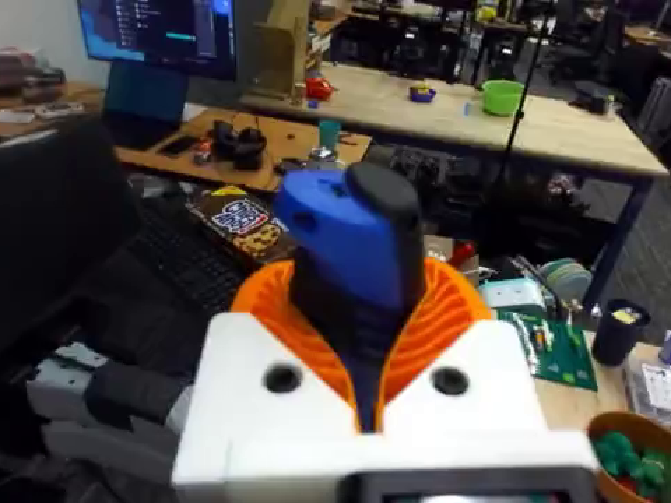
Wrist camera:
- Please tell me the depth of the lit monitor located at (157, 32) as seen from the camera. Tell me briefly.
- Close to 1.87 metres.
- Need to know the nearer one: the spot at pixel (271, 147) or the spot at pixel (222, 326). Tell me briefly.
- It looks like the spot at pixel (222, 326) is nearer.
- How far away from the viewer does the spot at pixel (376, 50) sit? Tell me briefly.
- About 4.33 metres from the camera.
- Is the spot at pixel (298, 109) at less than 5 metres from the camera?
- yes
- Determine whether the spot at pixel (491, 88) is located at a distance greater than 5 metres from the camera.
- no
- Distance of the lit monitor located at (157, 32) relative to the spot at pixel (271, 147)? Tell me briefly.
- approx 0.60 metres
